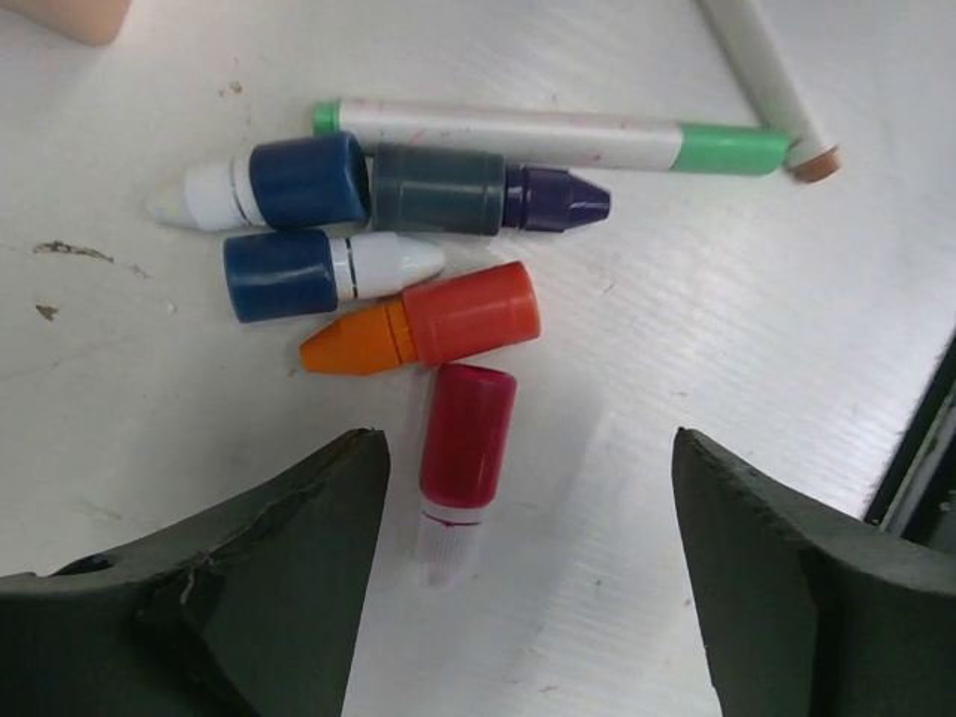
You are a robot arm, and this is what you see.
**Tapping the orange bottle at <457, 317> on its left side as the camera sees it: will that move the orange bottle at <457, 317> away from the green cap at <722, 148>?**
no

**When swapping the green cap at <722, 148> and the orange bottle at <457, 317>, which object travels toward the right of the frame: the green cap at <722, 148> or the orange bottle at <457, 317>?**
the orange bottle

**Suppose the picture is drawn on a screen starting at its bottom row. Which shows up first, the green cap at <722, 148> or the orange bottle at <457, 317>?**
the orange bottle

